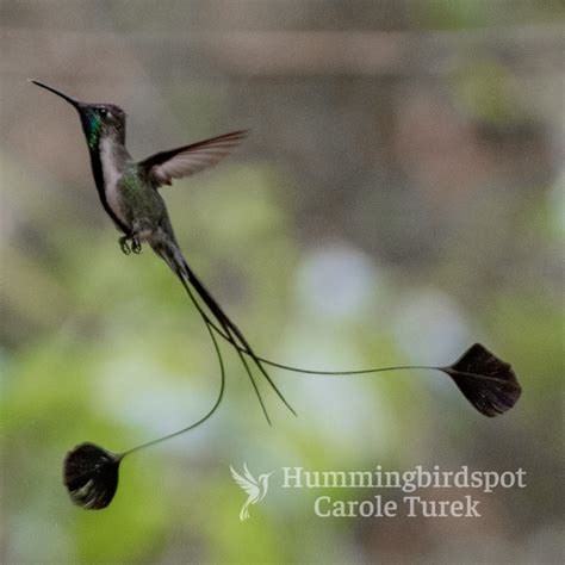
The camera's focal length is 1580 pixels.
Q1. How far away does the marvelous spatuletail at 156,230 sit from the point where this was shot (m)?
A1. About 0.427 metres

Q2. From the camera, how far is the spot at pixel 190,168 (m)?
A2. About 0.429 metres

Q3. Where along the depth axis is the spot at pixel 91,130, counting from the camera (m)?
A3. About 0.418 metres

Q4. For this image, determine the depth of the spot at pixel 221,147. Report lengths in m.
A4. About 0.423 metres

